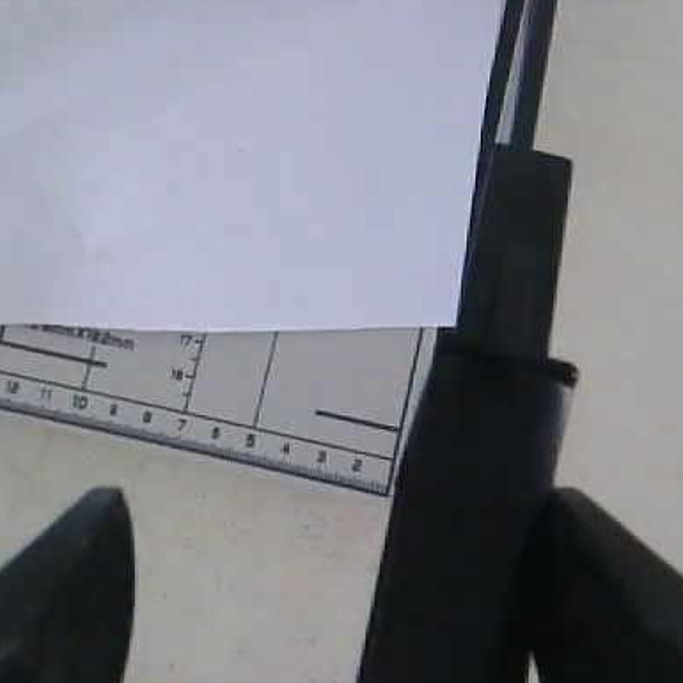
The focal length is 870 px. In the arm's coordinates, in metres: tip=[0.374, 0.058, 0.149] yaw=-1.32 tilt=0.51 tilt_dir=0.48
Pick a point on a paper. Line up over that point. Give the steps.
Paper: at (137, 151)
Spot straight below the gripper: (378, 495)
Offset right in the image ≈ -0.071 m
Offset up in the image ≈ 0.097 m
Image right, in the arm's axes = (cos(yaw), sin(yaw)) = (cos(-1.32), sin(-1.32)) = (0.248, -0.969)
Image up, in the arm's axes = (-sin(yaw), cos(yaw)) = (0.969, 0.248)
Move = offset right × image right + offset up × image up = -0.071 × (0.248, -0.969) + 0.097 × (0.969, 0.248) = (0.076, 0.093) m
Target = tip + move = (0.374, 0.058) + (0.076, 0.093) = (0.450, 0.151) m
Distance to move = √(0.076² + 0.093²) = 0.120 m
Lined up before the move (within 0.02 m)? 0.120 ≥ 0.02, so no
